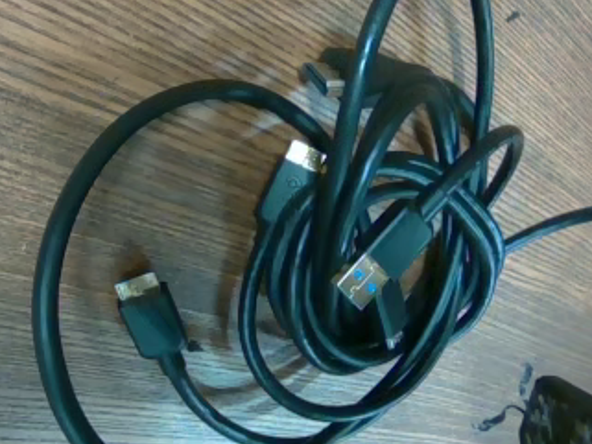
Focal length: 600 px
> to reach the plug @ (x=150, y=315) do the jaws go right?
No
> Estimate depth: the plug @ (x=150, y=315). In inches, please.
6.7in
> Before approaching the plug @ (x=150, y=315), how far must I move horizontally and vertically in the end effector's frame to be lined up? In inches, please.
Left by 1.1in, down by 1.4in
